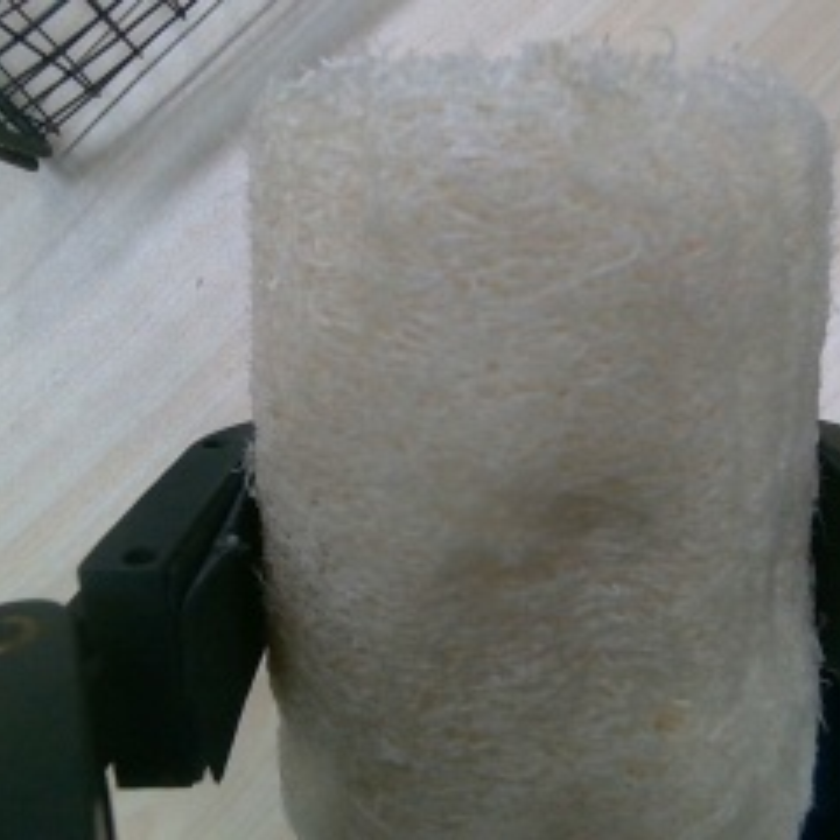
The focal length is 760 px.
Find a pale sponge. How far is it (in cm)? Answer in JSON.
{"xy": [544, 215], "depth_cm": 6.0}
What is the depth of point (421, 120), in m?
0.060
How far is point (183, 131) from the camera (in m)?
0.185
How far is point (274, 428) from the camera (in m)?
0.073
